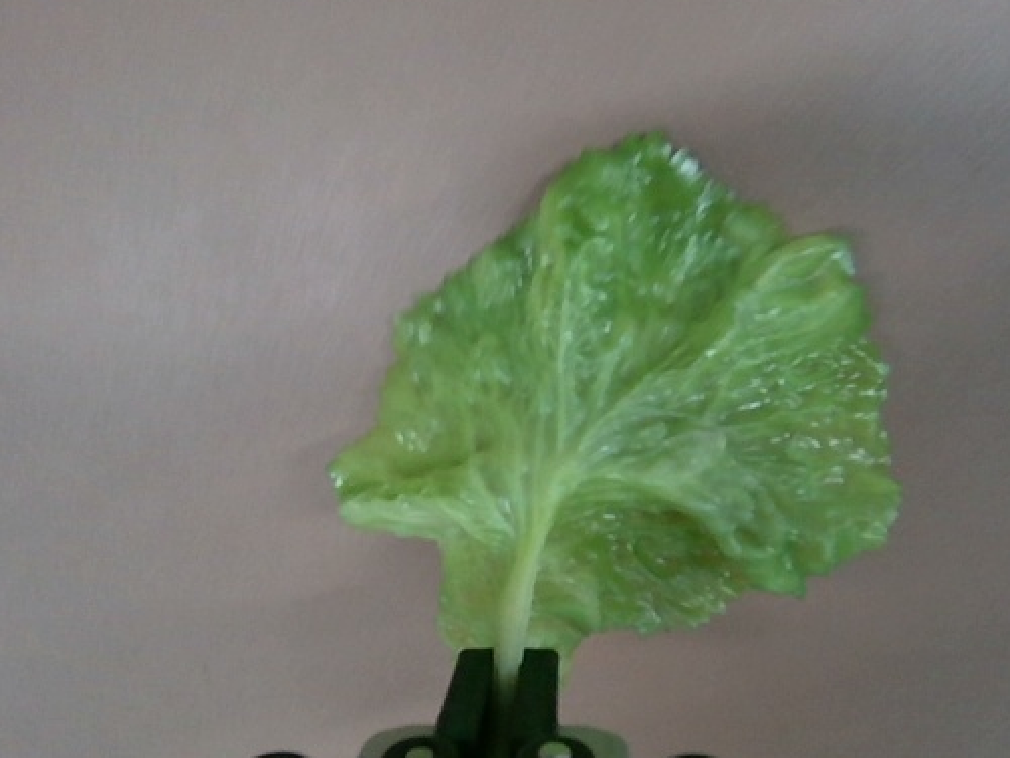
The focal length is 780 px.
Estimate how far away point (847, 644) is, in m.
0.217
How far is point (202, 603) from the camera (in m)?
0.222
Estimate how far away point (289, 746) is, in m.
0.234
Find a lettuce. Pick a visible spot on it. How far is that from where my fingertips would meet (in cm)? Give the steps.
Where the fingertips would meet: at (505, 725), depth: about 16.4 cm
Lettuce: at (650, 422), depth: about 16.5 cm
Ahead = object depth - fingertip depth = 16.5 - 16.4 = 0.1 cm
Right of the fingertips: about 3.0 cm
Down from the fingertips: about -6.4 cm
Distance = sqrt(ahead^2 + right^2 + down^2) = sqrt(0.1^2 + 3.0^2 + (-6.4)^2) = 7.1 cm
